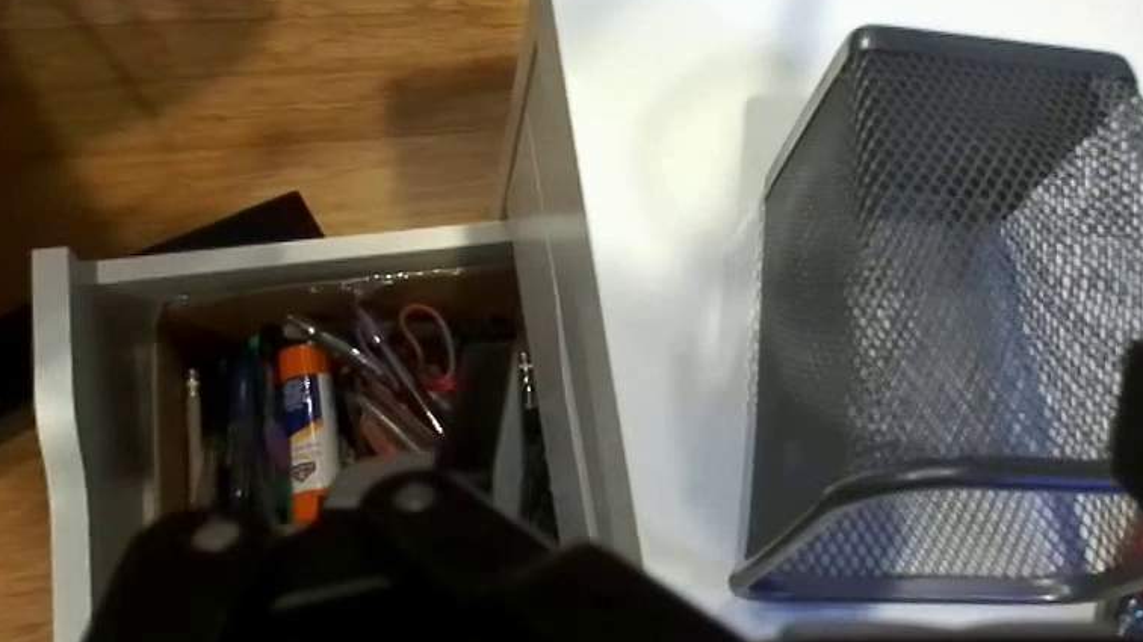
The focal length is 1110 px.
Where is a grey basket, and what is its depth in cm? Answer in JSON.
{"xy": [921, 411], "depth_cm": 20.7}
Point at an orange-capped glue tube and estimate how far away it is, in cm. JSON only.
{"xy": [309, 422], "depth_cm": 59.6}
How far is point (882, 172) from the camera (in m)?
0.241
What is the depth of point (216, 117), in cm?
108.7
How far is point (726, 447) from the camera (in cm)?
28.7
